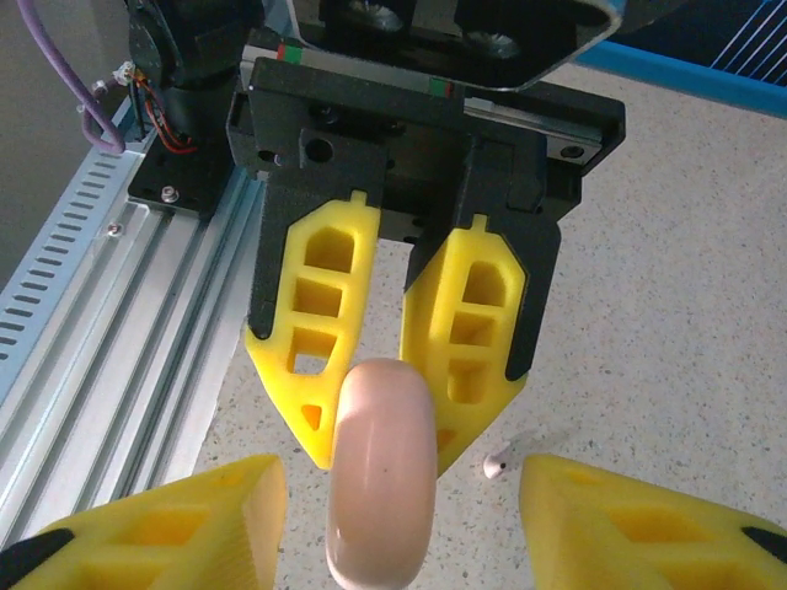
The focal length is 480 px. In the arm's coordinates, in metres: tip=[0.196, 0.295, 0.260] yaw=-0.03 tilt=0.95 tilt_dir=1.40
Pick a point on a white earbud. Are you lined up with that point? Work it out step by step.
White earbud: pixel (498, 465)
Where the gripper would land if lowered vertically: (402, 478)
Error right in the image ≈ 0.118 m
Error up in the image ≈ 0.042 m
Image right, in the arm's axes = (cos(yaw), sin(yaw)) = (cos(-0.03), sin(-0.03)) = (1.000, -0.030)
Image up, in the arm's axes = (-sin(yaw), cos(yaw)) = (0.030, 1.000)
Move = error right * image right + error up * image up = 0.118 * (1.000, -0.030) + 0.042 * (0.030, 1.000) = (0.119, 0.038) m
New position = tip + move = (0.196, 0.295) + (0.119, 0.038) = (0.315, 0.333) m
Length of the move = sqrt(0.119^2 + 0.038^2) = 0.125 m
Lined up (within 0.02 m)? 0.125 >= 0.02, so no
